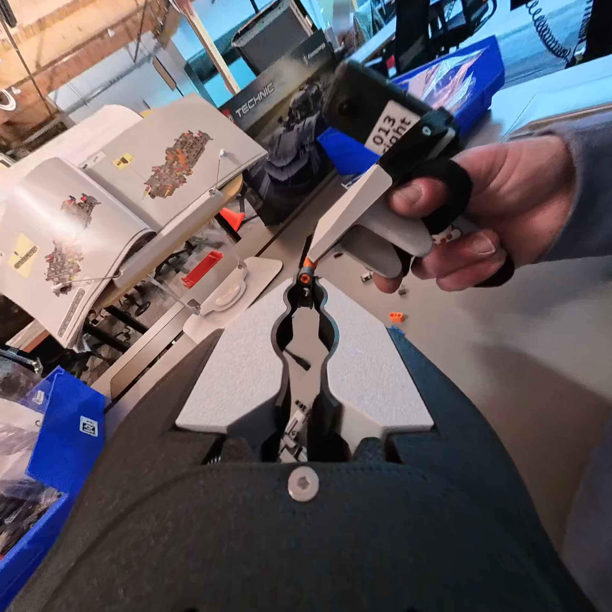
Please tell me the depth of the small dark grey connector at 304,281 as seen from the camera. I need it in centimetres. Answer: 13.2
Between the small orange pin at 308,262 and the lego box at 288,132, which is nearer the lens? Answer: small orange pin
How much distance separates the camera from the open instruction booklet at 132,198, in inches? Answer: 16.1
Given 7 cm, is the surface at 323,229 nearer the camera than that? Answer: Nope.
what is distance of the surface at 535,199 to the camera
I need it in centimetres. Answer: 16.4
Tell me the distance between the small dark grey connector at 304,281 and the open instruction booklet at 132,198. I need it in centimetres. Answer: 42.0
